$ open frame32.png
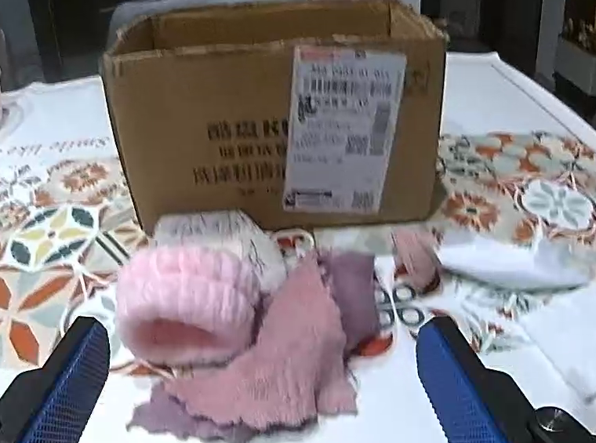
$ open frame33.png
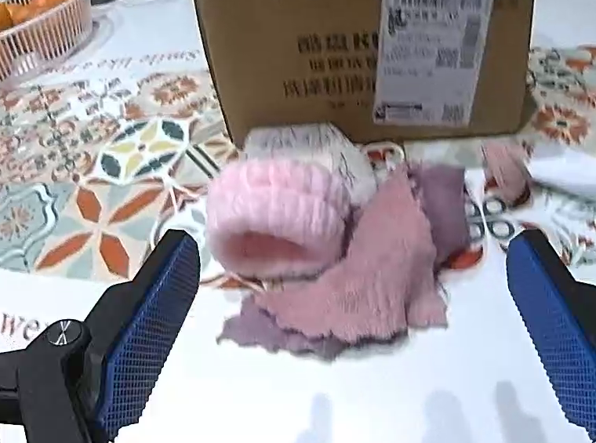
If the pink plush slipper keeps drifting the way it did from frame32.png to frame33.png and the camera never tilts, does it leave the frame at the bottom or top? top
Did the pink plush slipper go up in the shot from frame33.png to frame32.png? no
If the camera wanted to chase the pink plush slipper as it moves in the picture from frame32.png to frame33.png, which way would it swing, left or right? right
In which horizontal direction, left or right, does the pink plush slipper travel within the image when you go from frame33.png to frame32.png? left
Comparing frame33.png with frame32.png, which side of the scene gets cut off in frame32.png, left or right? left
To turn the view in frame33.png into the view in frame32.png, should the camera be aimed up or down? up
